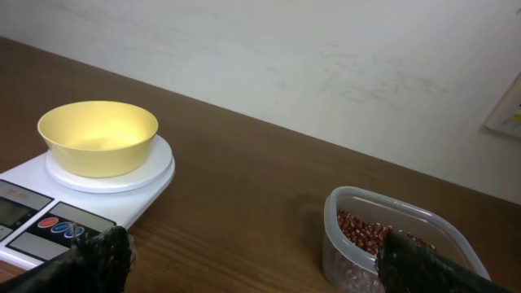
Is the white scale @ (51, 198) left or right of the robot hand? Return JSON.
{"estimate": "left"}
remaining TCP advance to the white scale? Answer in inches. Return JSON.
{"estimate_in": 6.0}
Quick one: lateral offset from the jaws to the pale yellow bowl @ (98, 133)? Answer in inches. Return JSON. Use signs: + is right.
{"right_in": -8.4}
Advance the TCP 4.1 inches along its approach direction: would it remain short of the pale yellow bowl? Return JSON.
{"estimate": true}
